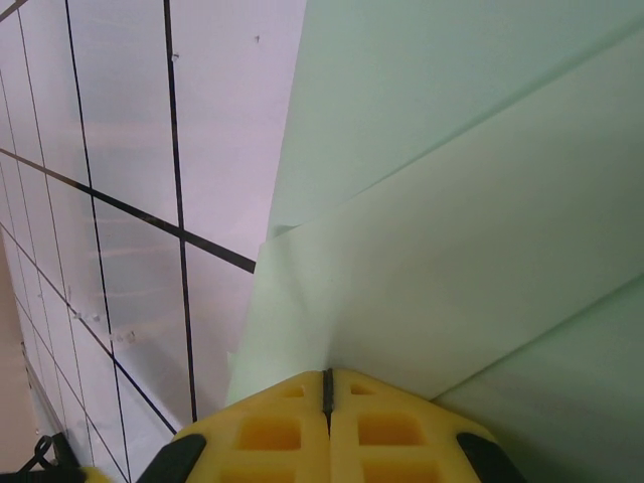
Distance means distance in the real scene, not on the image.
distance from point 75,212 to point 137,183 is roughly 0.105 meters
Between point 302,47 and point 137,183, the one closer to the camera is point 302,47.
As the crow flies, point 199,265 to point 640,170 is 0.118 meters.
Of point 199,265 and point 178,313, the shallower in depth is point 199,265.
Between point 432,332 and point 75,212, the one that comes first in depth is point 432,332.
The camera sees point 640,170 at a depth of 0.047 meters.
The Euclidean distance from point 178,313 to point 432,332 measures 0.111 meters.
